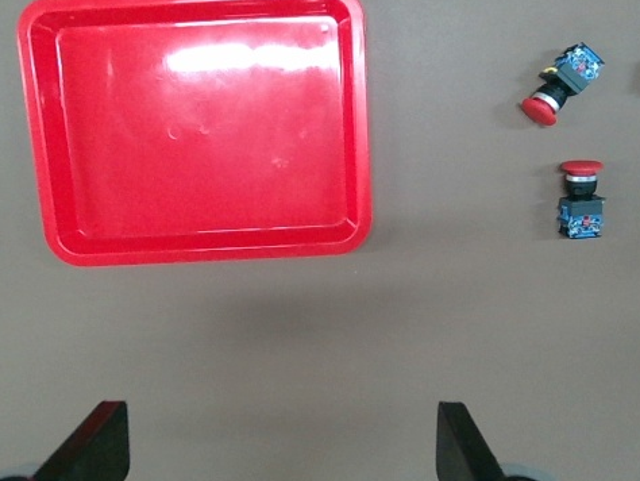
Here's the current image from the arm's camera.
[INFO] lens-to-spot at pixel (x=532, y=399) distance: 60 centimetres
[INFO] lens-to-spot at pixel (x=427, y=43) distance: 52 centimetres
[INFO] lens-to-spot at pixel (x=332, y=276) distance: 57 centimetres
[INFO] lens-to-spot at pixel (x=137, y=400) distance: 60 centimetres
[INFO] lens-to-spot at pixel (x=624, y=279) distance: 58 centimetres
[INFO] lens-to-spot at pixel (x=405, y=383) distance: 60 centimetres
